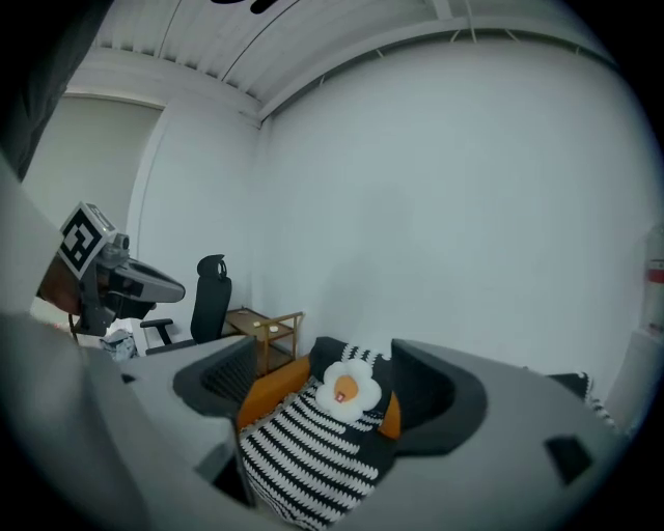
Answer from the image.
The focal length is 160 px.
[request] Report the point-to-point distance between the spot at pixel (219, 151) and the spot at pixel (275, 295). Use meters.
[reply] 1.481 m
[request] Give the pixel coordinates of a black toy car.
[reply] can't see any black toy car
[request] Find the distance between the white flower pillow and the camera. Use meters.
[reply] 0.643 m
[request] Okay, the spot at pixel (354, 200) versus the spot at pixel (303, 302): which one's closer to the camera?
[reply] the spot at pixel (354, 200)
